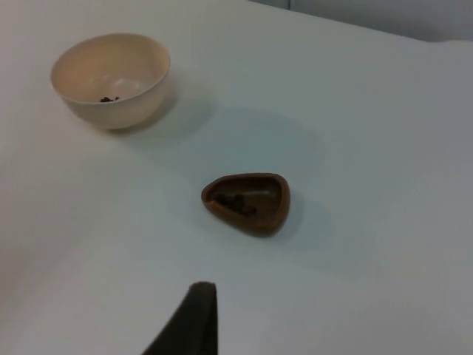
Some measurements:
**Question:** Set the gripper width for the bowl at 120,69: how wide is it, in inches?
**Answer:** Roughly 5.4 inches.

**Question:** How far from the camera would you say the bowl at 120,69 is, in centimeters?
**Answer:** The bowl at 120,69 sits about 62.2 centimeters away.

